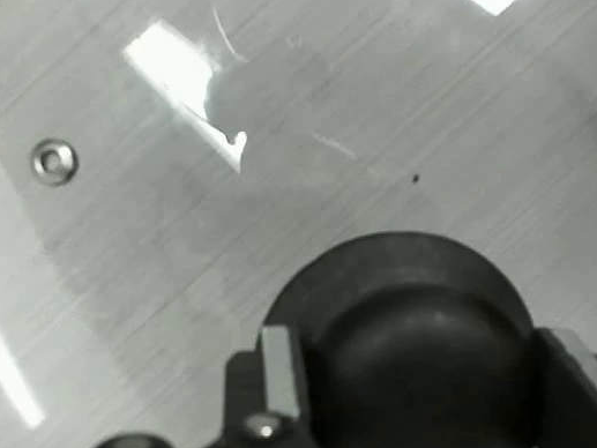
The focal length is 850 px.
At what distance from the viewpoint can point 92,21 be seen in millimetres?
306

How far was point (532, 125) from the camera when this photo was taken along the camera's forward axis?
0.32m

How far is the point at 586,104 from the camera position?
0.32 m

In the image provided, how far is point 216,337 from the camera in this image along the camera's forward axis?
0.33 meters

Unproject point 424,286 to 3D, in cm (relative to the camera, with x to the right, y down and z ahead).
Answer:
(2.4, 1.2, 16.3)

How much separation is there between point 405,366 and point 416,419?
0.01 meters

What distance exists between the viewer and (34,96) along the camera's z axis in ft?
1.01

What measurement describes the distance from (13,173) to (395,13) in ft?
0.50

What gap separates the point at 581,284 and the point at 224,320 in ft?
0.45

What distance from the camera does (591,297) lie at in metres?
0.33

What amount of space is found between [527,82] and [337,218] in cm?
8.4

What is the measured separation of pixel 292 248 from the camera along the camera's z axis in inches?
12.72

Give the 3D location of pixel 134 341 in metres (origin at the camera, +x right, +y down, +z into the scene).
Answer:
(-0.064, 0.046, 0.324)

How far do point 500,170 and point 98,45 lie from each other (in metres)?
0.15

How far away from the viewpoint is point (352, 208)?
0.32 meters

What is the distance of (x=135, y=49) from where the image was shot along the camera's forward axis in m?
0.31

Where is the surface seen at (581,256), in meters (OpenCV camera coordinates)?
(0.107, 0.013, 0.327)

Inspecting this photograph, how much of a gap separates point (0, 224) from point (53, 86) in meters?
0.06
